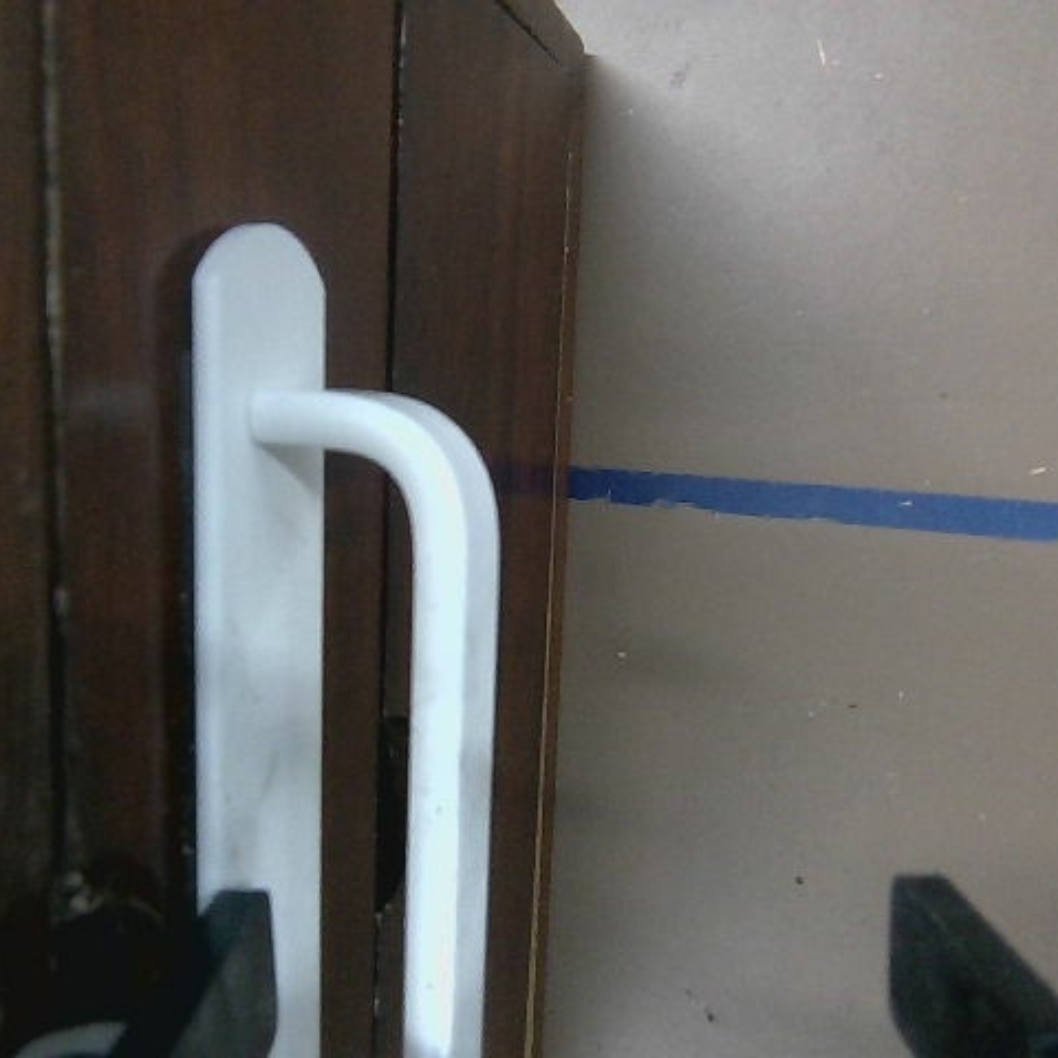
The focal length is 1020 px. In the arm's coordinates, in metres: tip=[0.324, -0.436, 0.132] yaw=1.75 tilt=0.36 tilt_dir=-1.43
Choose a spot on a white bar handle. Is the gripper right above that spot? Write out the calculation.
White bar handle: at (450, 664)
Going straight down, the gripper lands at: (713, 698)
Offset right in the picture ~ -0.006 m
Offset up in the picture ~ 0.045 m
Picture right, in the arm's axes = (cos(yaw), sin(yaw)) = (cos(1.75), sin(1.75)) = (-0.178, 0.984)
Picture up, in the arm's axes = (-sin(yaw), cos(yaw)) = (-0.984, -0.178)
Move = offset right * picture right + offset up * picture up = -0.006 * (-0.178, 0.984) + 0.045 * (-0.984, -0.178) = (-0.043, -0.014) m
Goal = tip + move = (0.324, -0.436) + (-0.043, -0.014) = (0.281, -0.450) m
Distance to move = sqrt((-0.043)**2 + (-0.014)**2) = 0.045 m
Lined up (within 0.02 m)? 0.045 >= 0.02, so no
